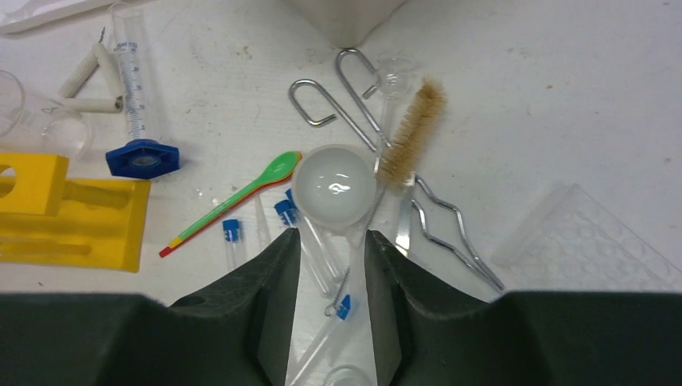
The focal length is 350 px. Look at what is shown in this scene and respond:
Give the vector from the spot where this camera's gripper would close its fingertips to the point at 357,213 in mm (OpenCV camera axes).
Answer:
(17, -2, 117)

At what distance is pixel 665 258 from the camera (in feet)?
0.86

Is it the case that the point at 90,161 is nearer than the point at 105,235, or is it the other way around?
the point at 105,235

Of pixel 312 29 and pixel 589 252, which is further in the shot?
pixel 312 29

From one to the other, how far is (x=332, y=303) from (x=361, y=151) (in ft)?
0.41

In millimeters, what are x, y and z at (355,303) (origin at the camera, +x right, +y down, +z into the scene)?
(13, 87, 273)

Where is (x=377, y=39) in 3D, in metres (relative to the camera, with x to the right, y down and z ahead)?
(0.035, -0.138, 0.314)

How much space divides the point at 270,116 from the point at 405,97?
11.9 cm

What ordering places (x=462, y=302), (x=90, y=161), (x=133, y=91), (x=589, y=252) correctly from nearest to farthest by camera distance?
(x=462, y=302)
(x=589, y=252)
(x=133, y=91)
(x=90, y=161)

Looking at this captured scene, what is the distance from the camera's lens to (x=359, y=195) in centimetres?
26.9

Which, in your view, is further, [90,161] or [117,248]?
[90,161]

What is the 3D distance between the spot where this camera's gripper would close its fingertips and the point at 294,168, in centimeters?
14.9

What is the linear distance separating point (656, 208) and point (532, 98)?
128mm

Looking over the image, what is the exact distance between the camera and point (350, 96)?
307 mm

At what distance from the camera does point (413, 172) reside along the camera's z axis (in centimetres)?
28.1

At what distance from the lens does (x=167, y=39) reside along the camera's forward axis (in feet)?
1.09

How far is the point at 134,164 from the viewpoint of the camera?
0.920 feet

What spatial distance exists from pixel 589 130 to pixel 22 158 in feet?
1.35

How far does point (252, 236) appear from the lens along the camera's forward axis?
29.0 centimetres

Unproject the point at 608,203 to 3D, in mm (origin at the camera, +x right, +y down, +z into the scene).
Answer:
(214, 8, 273)

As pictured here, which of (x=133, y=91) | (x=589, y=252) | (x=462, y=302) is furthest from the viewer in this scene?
(x=133, y=91)

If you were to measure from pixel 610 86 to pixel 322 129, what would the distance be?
246 millimetres

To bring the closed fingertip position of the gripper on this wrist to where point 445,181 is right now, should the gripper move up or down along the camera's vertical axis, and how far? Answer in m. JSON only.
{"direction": "up", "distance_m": 0.027}

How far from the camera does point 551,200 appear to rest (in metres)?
0.28

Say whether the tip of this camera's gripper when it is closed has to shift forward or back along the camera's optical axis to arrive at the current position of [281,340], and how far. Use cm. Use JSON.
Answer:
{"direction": "back", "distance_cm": 6.0}

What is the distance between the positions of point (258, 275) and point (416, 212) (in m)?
0.21

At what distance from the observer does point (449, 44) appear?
309 millimetres
